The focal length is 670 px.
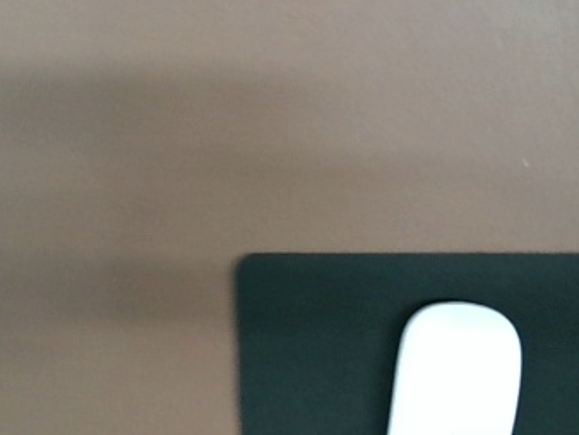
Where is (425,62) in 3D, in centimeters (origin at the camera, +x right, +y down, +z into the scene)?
(6.0, -6.8, 29.4)

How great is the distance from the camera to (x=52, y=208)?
31.7 cm

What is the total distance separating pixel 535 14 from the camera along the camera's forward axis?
0.943ft

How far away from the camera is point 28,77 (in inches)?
11.85

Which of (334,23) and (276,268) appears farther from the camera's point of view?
(276,268)

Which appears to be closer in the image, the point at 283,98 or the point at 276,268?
the point at 283,98

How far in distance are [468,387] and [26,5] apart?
0.271 m

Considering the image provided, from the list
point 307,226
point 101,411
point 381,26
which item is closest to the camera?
point 381,26

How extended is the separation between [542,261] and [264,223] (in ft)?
0.435

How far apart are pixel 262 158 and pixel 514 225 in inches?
4.78

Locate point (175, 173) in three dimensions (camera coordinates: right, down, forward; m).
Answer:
(-0.054, -0.021, 0.311)

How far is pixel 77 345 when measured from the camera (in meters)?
0.337

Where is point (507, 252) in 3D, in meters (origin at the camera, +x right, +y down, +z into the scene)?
(0.103, 0.017, 0.316)

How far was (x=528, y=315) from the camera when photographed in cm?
32.5

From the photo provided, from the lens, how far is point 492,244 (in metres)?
0.316

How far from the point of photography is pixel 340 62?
0.969 ft

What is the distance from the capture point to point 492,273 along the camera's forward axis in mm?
319

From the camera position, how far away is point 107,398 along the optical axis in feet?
1.130

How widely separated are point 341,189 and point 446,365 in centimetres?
9.9

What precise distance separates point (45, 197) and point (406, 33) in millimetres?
185

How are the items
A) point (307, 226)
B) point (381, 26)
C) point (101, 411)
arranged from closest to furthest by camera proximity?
point (381, 26) → point (307, 226) → point (101, 411)

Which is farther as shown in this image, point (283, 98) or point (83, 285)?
point (83, 285)

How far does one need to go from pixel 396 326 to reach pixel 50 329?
175 millimetres
